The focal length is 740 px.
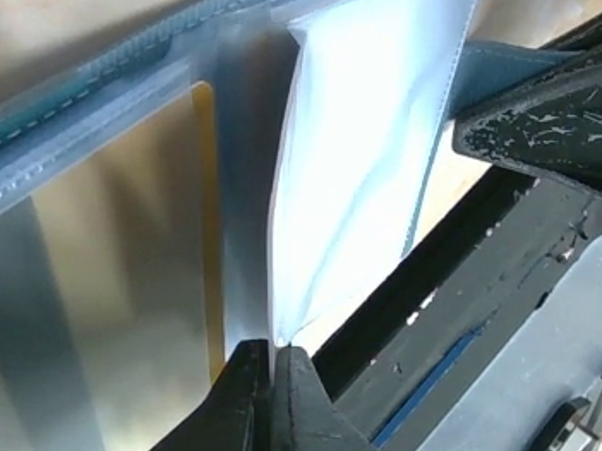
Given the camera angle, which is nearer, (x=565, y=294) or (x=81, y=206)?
(x=81, y=206)

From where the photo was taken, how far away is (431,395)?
1.076ft

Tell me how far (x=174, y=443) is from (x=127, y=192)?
0.171 ft

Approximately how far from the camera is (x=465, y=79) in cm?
19.0

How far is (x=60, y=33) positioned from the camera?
0.342 feet

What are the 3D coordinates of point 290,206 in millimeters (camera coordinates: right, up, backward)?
(-2, 4, -162)

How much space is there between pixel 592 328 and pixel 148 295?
1.604 ft

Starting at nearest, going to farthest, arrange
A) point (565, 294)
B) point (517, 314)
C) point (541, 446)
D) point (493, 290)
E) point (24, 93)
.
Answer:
point (24, 93)
point (493, 290)
point (517, 314)
point (565, 294)
point (541, 446)

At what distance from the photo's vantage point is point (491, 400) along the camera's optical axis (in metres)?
0.432

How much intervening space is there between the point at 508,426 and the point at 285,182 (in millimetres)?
413

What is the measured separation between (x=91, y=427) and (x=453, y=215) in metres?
0.162

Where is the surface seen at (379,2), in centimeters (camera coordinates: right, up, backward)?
(1.5, 4.4, -14.9)

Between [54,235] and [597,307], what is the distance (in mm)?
485

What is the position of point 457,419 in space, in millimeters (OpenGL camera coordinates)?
(82, -103, -392)

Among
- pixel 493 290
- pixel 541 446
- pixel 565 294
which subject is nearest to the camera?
pixel 493 290

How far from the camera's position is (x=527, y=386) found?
0.490 meters

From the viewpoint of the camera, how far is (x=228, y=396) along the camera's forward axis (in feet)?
0.363

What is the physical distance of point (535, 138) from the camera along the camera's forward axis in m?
0.193

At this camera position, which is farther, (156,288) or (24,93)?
(156,288)

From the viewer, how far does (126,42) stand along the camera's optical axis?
0.113 metres

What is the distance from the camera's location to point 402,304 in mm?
269

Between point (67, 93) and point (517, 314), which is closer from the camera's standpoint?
point (67, 93)

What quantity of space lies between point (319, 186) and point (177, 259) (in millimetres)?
37
